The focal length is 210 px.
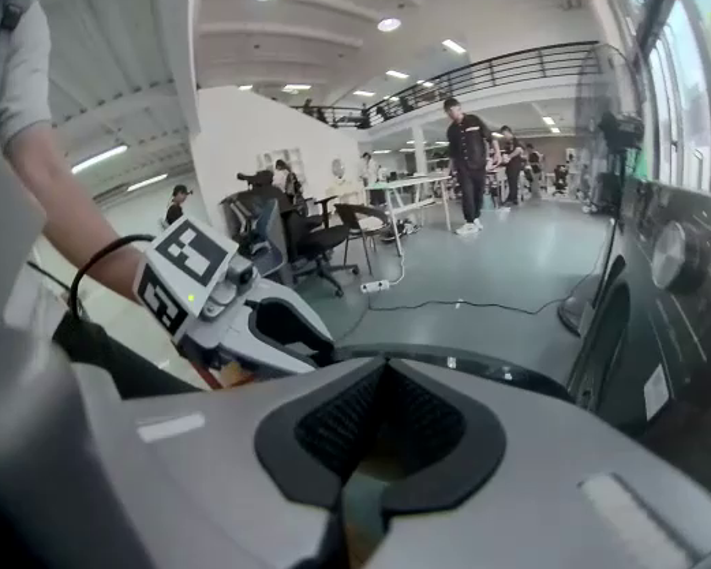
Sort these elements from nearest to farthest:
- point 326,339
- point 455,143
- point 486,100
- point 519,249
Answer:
point 326,339
point 519,249
point 455,143
point 486,100

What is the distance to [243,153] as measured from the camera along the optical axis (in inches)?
126.29

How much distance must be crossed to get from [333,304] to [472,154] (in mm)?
2278

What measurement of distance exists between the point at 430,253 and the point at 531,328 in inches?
49.03

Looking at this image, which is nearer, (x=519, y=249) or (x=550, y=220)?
(x=519, y=249)

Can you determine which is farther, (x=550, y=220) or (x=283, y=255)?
(x=550, y=220)

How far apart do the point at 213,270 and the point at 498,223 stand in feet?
10.400

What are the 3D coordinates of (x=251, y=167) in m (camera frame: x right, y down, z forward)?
(-2.017, -2.117, 3.362)

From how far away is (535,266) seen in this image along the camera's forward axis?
1349mm

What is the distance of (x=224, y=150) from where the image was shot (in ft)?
9.763

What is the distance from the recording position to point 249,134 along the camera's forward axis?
3.173 metres

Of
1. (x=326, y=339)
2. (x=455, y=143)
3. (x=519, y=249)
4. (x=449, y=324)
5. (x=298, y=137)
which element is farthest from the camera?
(x=298, y=137)

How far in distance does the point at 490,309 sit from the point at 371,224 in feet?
3.706

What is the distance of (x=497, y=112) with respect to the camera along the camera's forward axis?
2571mm

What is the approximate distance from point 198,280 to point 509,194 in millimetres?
4457

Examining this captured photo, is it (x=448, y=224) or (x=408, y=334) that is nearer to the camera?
(x=408, y=334)

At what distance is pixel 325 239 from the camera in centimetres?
149.9

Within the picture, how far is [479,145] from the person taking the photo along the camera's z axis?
1804 millimetres

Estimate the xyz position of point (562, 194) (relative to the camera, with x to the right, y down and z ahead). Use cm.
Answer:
(439.8, -182.6, 280.2)

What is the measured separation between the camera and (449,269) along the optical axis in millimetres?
1634

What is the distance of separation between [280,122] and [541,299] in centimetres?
514.4

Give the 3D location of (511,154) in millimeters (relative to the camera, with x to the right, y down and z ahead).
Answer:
(2799, -2337, 2645)

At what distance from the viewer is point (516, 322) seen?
0.966 m
